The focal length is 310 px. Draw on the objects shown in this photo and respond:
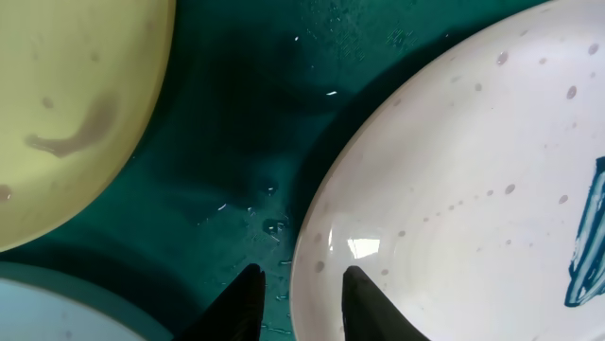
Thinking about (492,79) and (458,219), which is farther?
(458,219)

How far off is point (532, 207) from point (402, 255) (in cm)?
5.4

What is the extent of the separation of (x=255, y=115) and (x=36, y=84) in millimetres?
66

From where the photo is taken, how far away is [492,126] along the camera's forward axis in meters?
0.11

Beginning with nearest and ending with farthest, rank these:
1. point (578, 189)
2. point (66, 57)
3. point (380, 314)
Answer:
1. point (380, 314)
2. point (66, 57)
3. point (578, 189)

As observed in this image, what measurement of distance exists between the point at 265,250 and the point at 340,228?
31mm

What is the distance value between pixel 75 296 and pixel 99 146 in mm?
53

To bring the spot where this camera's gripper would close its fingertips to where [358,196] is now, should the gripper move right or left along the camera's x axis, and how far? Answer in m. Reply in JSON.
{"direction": "right", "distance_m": 0.021}

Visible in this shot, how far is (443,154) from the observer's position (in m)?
0.11

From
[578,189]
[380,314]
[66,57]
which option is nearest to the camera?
[380,314]

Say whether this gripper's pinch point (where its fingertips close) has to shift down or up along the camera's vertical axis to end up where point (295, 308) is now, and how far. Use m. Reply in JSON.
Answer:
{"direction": "down", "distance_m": 0.020}

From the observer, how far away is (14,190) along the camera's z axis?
0.336ft

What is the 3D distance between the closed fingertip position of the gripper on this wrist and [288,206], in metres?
0.03

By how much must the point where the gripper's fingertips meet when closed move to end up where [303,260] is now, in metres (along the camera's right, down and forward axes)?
(0.001, 0.000, 0.022)

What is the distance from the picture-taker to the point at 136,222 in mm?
114

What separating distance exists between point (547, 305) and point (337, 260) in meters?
0.10

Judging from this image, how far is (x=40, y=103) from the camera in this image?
0.305 feet

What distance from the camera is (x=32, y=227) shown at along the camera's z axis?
94 mm

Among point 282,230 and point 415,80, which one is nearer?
point 415,80

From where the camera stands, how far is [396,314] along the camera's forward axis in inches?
2.56

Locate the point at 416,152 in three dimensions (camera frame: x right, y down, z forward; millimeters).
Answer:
(40, -7, 108)

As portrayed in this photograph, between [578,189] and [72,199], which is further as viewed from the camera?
[578,189]

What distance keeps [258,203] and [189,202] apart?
2.5 centimetres

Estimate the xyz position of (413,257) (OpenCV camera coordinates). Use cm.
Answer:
(4.4, 3.5, 12.4)

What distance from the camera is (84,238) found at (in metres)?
0.12

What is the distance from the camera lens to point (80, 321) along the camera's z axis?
122 mm

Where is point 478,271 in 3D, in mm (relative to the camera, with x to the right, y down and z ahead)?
(74, 42, 129)
